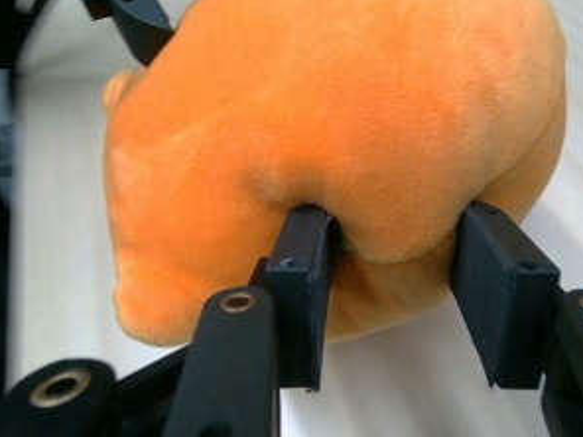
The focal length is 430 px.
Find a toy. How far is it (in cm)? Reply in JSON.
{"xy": [349, 89], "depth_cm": 9.7}
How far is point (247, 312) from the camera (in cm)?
6.6
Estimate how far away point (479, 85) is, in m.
0.099
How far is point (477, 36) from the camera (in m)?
0.106
